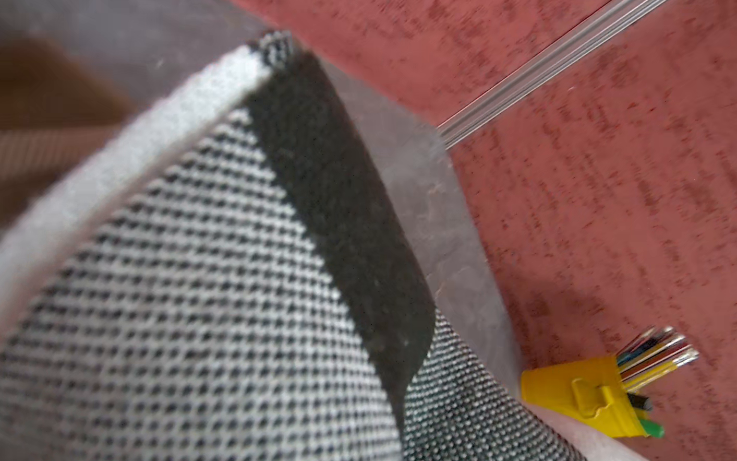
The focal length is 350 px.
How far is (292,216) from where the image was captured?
0.175 feet

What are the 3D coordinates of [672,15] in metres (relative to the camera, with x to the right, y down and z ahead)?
(0.418, -0.276, 0.539)

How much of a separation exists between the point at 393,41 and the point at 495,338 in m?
0.401

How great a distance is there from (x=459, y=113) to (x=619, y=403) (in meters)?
0.490

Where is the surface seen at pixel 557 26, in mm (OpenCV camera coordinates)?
(278, -281, 565)

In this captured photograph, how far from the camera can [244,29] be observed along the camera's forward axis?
33.7cm

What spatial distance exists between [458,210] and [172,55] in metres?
0.443

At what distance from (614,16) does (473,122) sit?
0.754 feet

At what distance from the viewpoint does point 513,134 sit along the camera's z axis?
25.99 inches

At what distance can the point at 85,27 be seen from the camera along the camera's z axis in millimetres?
211

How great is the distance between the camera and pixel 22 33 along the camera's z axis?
0.594 feet

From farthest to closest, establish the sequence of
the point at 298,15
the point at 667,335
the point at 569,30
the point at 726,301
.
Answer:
the point at 569,30, the point at 726,301, the point at 667,335, the point at 298,15

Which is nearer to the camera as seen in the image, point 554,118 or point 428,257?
point 428,257

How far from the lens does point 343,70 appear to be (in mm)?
458

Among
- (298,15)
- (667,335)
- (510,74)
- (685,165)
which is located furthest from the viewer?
(510,74)

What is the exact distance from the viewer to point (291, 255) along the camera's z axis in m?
0.053

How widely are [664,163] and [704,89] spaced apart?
94 mm

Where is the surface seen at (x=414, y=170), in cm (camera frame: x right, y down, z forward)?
(6.3, -7.7, 51.0)

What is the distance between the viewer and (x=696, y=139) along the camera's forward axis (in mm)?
511

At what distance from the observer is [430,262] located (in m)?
0.436

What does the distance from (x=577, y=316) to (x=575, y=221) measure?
14.1 cm

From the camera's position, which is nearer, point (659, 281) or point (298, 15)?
point (298, 15)

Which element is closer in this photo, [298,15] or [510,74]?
[298,15]
